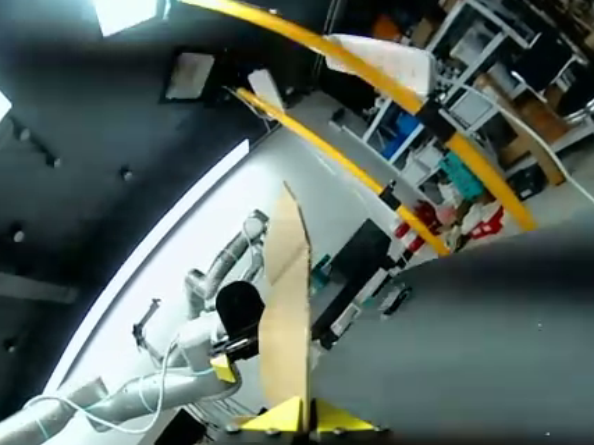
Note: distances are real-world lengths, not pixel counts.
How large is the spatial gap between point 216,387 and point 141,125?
290.5 cm

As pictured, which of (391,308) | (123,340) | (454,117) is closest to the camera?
(391,308)

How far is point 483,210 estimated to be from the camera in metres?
2.162

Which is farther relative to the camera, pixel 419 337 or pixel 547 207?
pixel 547 207

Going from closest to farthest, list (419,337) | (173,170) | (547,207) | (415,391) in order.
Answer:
(415,391) < (419,337) < (547,207) < (173,170)

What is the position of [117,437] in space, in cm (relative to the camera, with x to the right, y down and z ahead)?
(-234.8, 253.0, 240.0)

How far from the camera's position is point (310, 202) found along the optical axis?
11.672 feet

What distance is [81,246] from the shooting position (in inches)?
110.47

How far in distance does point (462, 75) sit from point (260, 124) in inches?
111.55

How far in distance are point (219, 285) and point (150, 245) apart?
2.097 meters

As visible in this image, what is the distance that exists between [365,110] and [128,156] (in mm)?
2847

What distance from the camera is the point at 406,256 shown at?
11.418ft

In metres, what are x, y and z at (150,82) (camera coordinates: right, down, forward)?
(-1.350, -1.407, 2.305)

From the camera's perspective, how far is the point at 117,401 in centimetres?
45.4

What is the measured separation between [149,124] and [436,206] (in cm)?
339.2

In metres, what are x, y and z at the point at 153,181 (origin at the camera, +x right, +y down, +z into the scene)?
(-1.749, -0.581, 3.292)

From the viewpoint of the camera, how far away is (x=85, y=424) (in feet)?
7.810

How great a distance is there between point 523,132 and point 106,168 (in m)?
3.705

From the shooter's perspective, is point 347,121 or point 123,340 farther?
point 347,121

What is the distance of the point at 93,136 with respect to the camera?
2.169 metres

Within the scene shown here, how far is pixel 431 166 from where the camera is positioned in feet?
9.513

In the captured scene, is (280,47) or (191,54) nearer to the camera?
(191,54)

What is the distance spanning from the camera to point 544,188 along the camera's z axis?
1.710 metres
